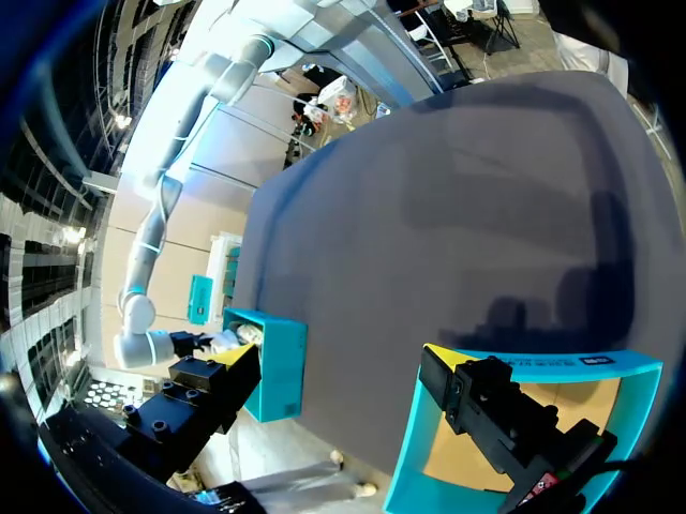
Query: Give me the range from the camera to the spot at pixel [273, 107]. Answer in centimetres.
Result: 236.1
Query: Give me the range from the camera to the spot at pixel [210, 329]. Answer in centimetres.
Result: 222.3
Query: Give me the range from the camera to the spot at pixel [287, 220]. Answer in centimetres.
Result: 84.3
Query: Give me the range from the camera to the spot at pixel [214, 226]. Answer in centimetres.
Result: 209.7
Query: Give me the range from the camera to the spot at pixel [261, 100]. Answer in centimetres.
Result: 221.9
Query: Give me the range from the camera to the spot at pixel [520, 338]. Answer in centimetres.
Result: 26.8
